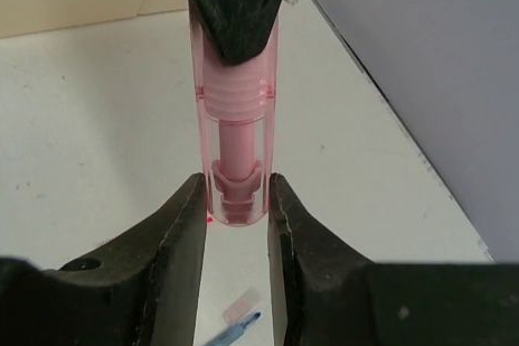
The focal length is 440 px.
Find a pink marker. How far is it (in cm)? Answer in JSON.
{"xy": [235, 95], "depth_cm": 13.1}
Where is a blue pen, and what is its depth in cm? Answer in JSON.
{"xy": [217, 344], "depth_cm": 36.4}
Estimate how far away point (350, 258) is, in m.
0.080
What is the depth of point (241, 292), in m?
0.405
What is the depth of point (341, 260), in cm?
7.8
